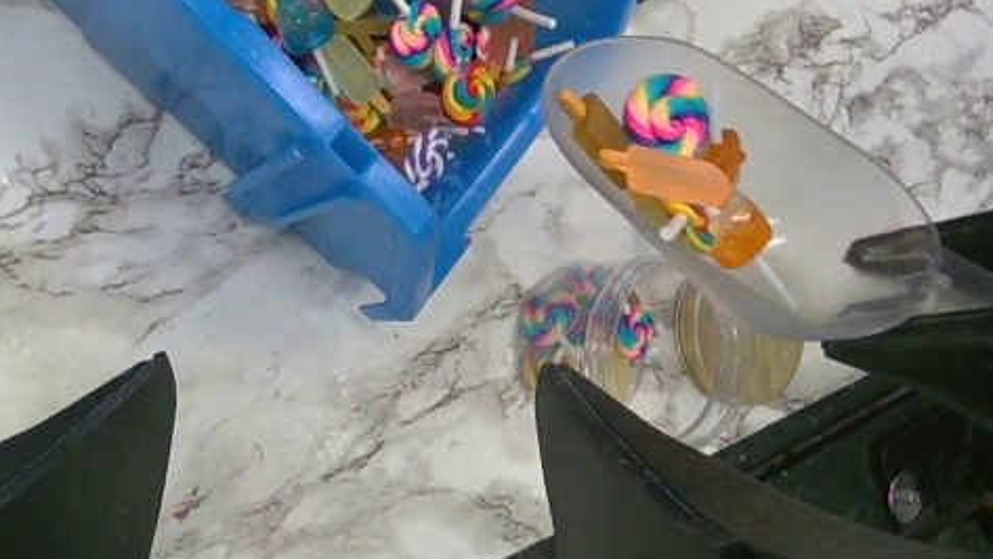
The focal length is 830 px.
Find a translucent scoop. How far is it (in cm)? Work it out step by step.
Location: (853, 261)
Opposite edges: (583, 46), (899, 323)
Size in pixels = √((899 − 583)² + (323 − 46)²) = 420 px
Real size ≈ 11.5 cm
Depth = focal length × real size / size in pixels = 830 × 11.5 / 420 = 22.7 cm
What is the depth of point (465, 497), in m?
0.36
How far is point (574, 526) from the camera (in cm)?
12.1
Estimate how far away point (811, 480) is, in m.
0.46
